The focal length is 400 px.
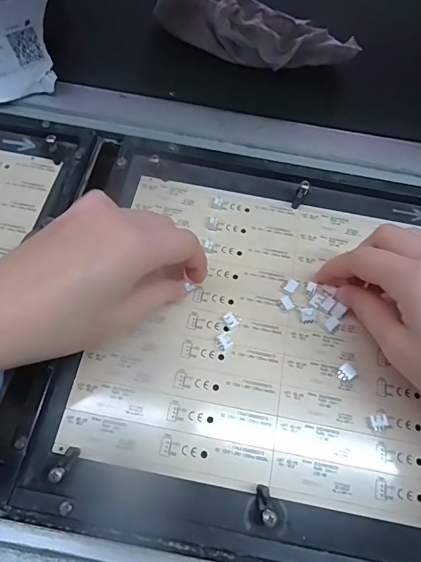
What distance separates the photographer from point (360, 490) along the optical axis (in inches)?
9.38

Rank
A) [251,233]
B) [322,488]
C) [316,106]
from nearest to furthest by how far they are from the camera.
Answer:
[322,488] < [251,233] < [316,106]

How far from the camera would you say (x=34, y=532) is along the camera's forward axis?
217 mm

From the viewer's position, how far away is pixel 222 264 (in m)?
0.295

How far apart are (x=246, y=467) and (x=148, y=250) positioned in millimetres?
142

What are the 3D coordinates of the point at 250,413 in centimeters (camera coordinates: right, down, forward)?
(2.5, 8.3, 25.3)

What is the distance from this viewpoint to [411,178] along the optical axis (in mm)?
326

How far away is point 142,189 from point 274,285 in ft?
0.425

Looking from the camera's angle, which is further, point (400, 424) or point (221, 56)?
point (221, 56)

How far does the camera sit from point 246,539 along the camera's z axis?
0.221m

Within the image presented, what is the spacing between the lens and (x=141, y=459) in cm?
24.0

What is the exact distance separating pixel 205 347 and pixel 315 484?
0.105m

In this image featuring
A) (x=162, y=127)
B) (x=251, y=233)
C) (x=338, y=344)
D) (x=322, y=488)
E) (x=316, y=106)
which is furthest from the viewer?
(x=316, y=106)

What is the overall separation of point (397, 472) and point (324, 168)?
8.85 inches

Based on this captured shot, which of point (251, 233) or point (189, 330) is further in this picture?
point (251, 233)

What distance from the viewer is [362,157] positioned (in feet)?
1.094

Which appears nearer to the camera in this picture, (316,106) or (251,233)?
(251,233)

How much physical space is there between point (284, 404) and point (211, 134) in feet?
0.742

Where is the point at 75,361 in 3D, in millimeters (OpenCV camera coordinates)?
(-87, 52, 258)

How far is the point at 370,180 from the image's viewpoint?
0.321 meters

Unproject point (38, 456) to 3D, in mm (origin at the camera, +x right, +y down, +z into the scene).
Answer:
(-101, 104, 236)

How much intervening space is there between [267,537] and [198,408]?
8.0 centimetres

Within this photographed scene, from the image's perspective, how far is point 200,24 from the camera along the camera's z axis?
37.5 cm
